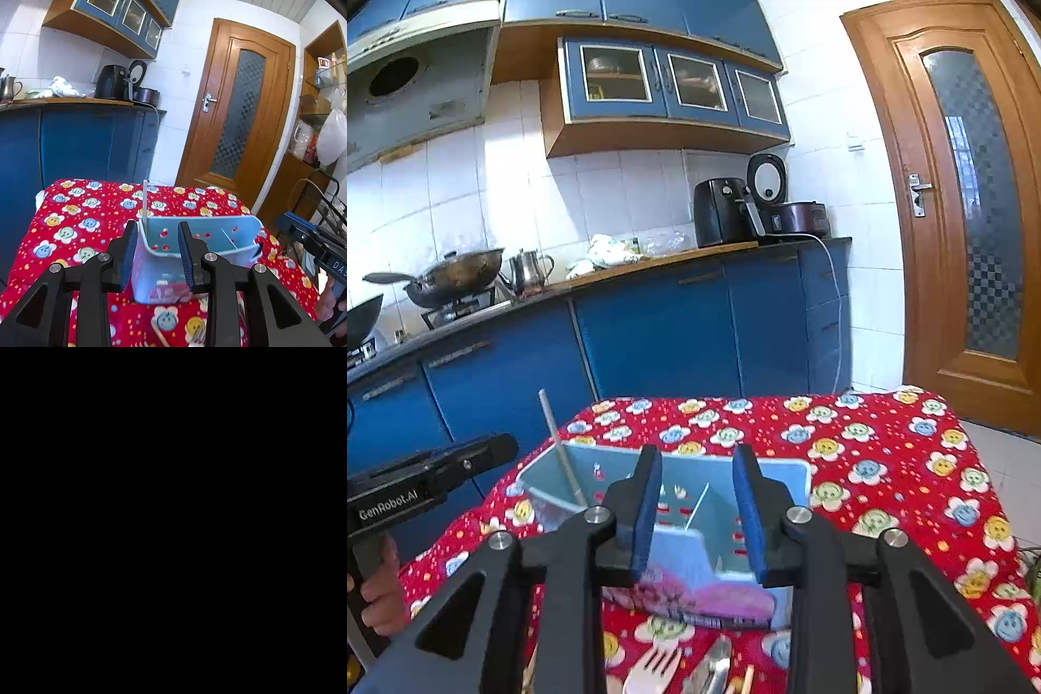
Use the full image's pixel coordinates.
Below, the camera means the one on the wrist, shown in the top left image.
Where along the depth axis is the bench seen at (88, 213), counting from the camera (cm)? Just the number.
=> 29.7
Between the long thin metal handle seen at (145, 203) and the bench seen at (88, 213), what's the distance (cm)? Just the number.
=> 20.0
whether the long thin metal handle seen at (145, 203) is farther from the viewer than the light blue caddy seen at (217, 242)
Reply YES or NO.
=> NO
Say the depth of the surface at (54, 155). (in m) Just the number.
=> 0.525
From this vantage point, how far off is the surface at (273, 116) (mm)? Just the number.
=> 1262
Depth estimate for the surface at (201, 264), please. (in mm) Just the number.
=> 73
